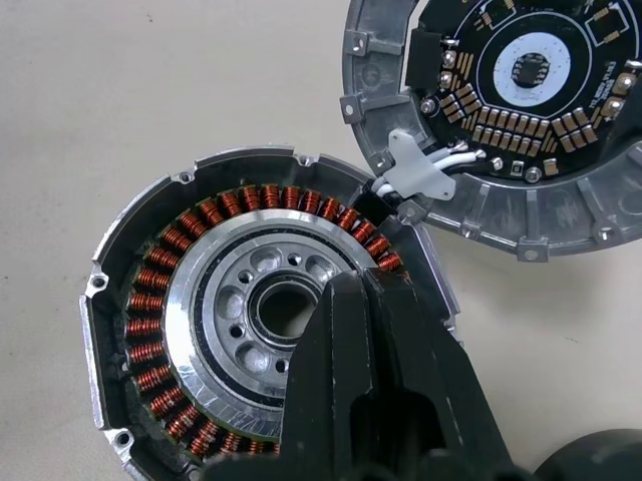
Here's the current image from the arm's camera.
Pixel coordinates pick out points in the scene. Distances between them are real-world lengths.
Operator: Give me the direct distance from the spot at (292,296) to the spot at (31,313).
Robot: Around 72 millimeters
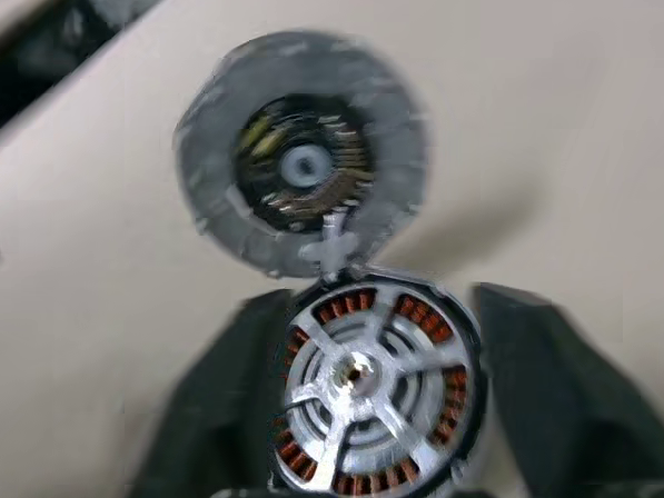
Operator: Give me the direct distance from the spot at (412,352) to the spot at (260,48).
Robot: Around 97 millimeters
